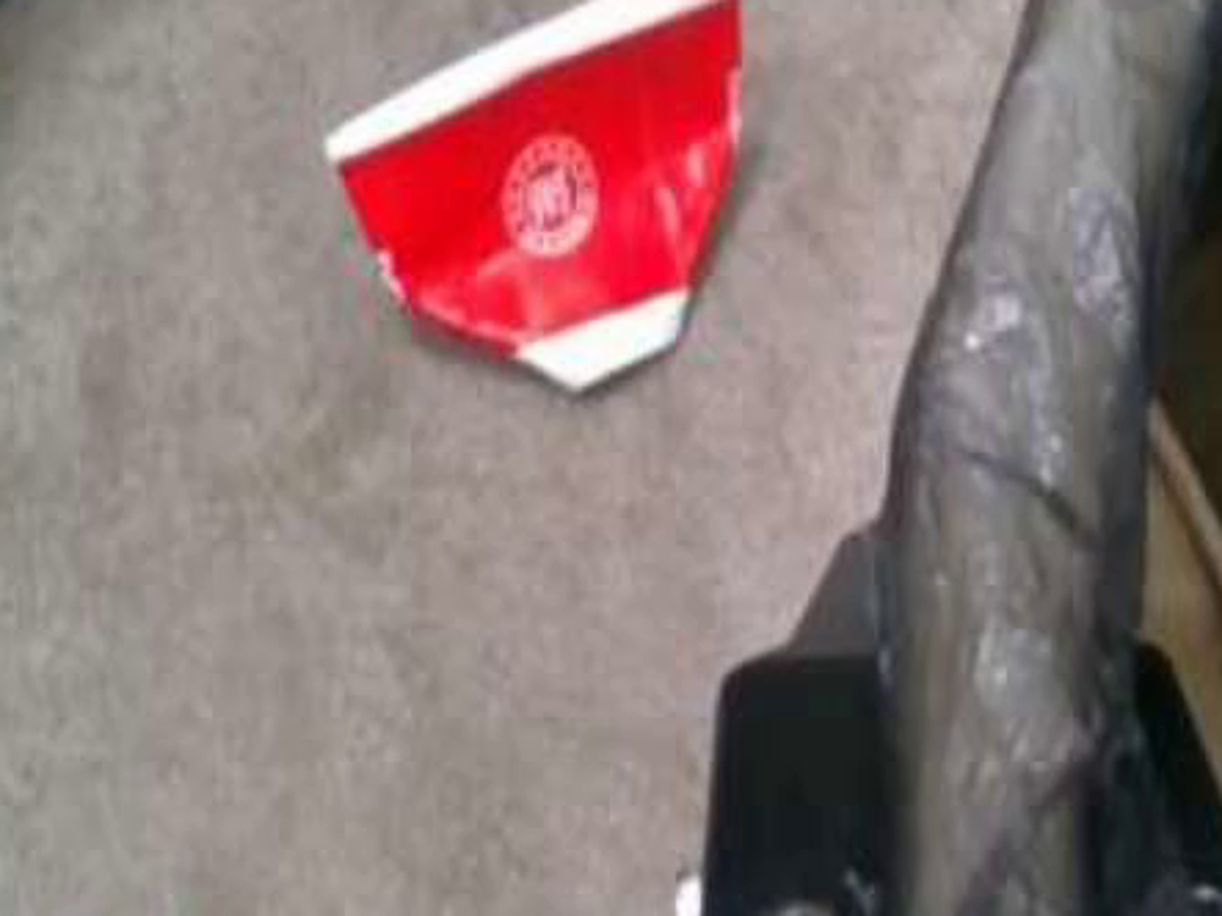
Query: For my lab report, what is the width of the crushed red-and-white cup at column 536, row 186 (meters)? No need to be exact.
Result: The real width of the crushed red-and-white cup at column 536, row 186 is roughly 0.14 m.
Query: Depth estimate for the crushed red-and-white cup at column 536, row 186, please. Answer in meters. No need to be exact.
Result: The range from the camera to the crushed red-and-white cup at column 536, row 186 is 0.51 m.
